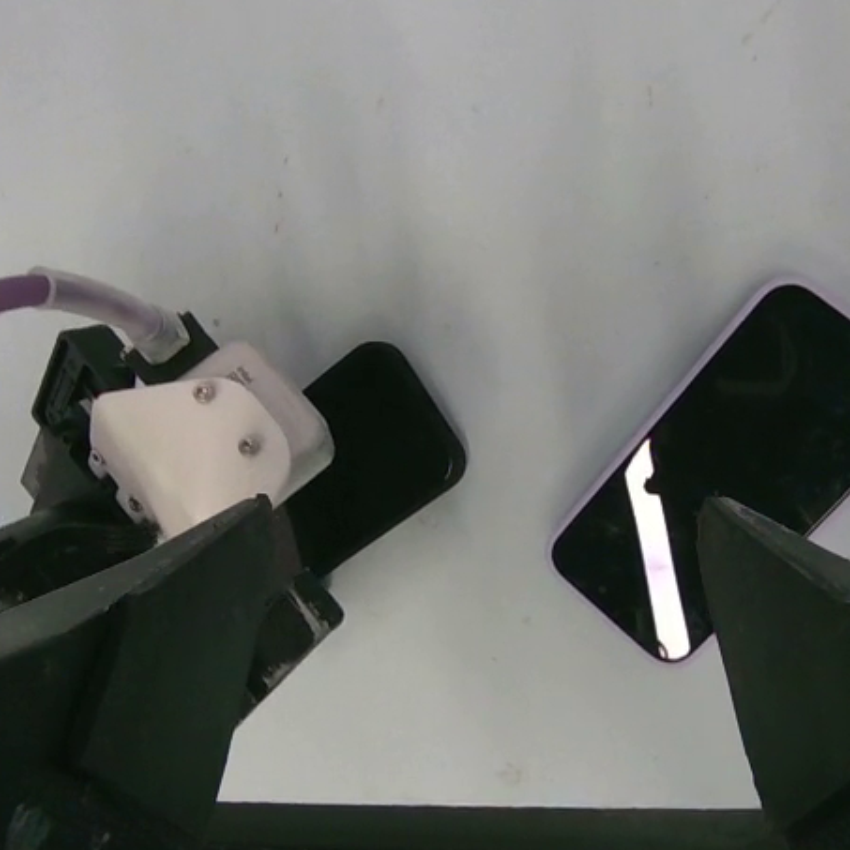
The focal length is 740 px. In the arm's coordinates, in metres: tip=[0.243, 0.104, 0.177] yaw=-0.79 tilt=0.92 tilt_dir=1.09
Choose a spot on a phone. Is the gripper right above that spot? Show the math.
Phone: pixel (796, 402)
Spot straight below the gripper: (633, 460)
Error right in the image: about 0.061 m
Error up in the image: about 0.023 m
Image right, in the arm's axes = (cos(yaw), sin(yaw)) = (cos(-0.79), sin(-0.79)) = (0.704, -0.710)
Image up, in the arm's axes = (-sin(yaw), cos(yaw)) = (0.710, 0.704)
Move = error right * image right + error up * image up = 0.061 * (0.704, -0.710) + 0.023 * (0.710, 0.704) = (0.059, -0.027) m
Goal = tip + move = (0.243, 0.104) + (0.059, -0.027) = (0.302, 0.077) m
Distance to move = sqrt(0.059^2 + (-0.027)^2) = 0.065 m
Lined up (within 0.02 m)? 0.065 >= 0.02, so no
